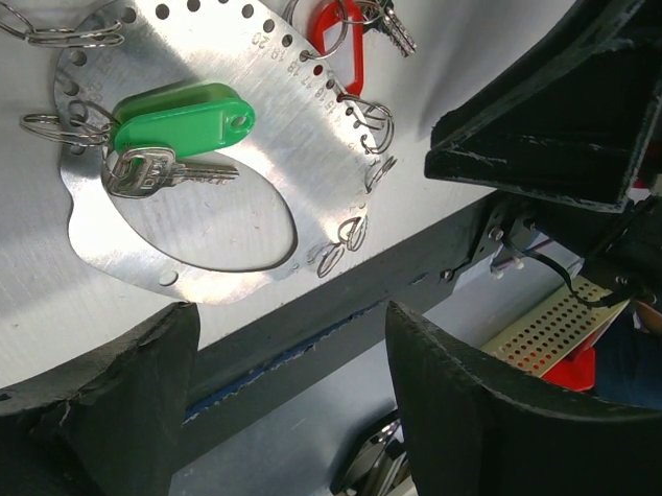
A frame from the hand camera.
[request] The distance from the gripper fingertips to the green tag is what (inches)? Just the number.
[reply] 2.8
